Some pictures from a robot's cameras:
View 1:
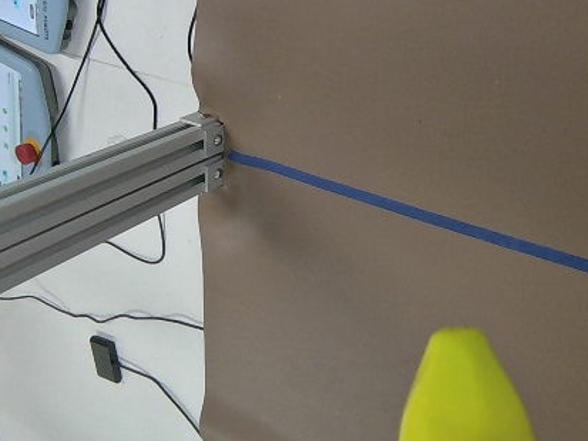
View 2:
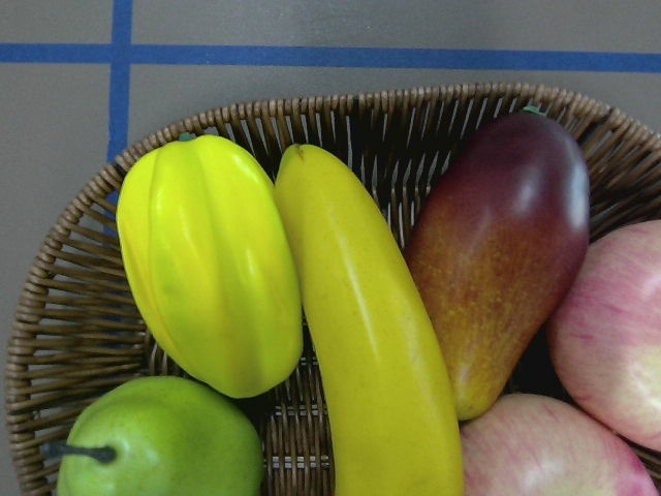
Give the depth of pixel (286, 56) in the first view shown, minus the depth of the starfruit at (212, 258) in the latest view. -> 0.363 m.
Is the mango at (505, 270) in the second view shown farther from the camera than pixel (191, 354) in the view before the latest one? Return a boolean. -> False
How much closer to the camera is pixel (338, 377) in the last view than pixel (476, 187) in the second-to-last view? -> 0.314 m.
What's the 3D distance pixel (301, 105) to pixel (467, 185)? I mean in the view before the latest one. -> 0.151 m.
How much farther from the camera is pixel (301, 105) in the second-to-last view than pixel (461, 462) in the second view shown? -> 0.377 m.
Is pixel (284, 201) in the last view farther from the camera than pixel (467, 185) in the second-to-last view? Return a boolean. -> False
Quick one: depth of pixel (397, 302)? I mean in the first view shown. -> 0.552 m.
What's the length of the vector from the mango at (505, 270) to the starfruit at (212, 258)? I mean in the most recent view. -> 0.104 m.
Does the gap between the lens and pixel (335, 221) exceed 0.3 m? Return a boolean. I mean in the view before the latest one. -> True
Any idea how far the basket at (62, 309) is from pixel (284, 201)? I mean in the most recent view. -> 0.109 m.
